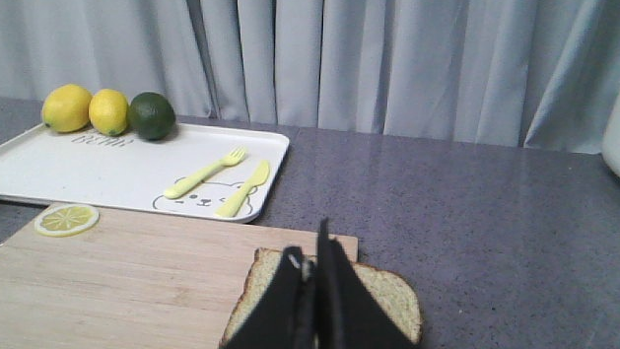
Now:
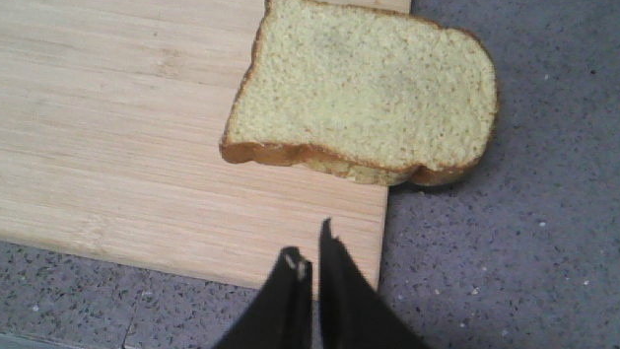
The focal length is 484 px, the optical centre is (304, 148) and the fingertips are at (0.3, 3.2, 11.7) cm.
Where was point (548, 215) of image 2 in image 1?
out of view
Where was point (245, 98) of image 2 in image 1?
[239, 312]
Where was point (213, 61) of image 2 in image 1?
[214, 295]
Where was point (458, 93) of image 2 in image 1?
[392, 311]
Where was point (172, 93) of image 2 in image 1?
[182, 316]
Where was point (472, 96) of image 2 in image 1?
[403, 313]
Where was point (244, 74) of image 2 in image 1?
[239, 298]
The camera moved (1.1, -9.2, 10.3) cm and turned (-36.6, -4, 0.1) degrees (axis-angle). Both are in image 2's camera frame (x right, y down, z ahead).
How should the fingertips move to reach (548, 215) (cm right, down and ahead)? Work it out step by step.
Same point in image 1: out of view, so can't triangulate
Depth by eye ≈ 26.8 cm
Right of the camera = (x − centre x) × depth ÷ focal length = (548 − 304) × 26.8 ÷ 484 = 13.5 cm
Down from the camera = (y − centre y) × depth ÷ focal length = (215 − 148) × 26.8 ÷ 484 = 3.7 cm
Offset = (right, down, depth) − fingertips = (13.5, 3.7, 26.8) − (0.3, 3.2, 11.7) = (13.2, 0.5, 15.1) cm
Is that point where the fingertips would close? no
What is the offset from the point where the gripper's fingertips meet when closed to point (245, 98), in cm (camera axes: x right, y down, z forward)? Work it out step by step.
Same point in image 1: (239, 312)
Lens distortion: small
Without the rotation = (239, 312) rotated by (36.6, 4, -0.1) degrees = (275, -8)
Parallax in y = -8 − 98 = -106 px
Pixels from centre = -8 − 148 = -156 px
Depth = (focal length × move down − pixels from centre × move ahead) ÷ parallax = (484 × (-9.2) − (-156) × 10.3) ÷ (-106) = (-4452.8 − (-1606.8)) ÷ (-106) = -2846 ÷ (-106) = 26.8 cm
Right of the camera = (x − centre x) × depth ÷ focal length = (245 − 304) × 26.8 ÷ 484 = -3.3 cm
Down from the camera = (y − centre y) × depth ÷ focal length = (98 − 148) × 26.8 ÷ 484 = -2.8 cm
Offset = (right, down, depth) − fingertips = (-3.3, -2.8, 26.8) − (0.3, 3.2, 11.7) = (-3.6, -6.0, 15.1) cm
Is that point where the fingertips would close? no
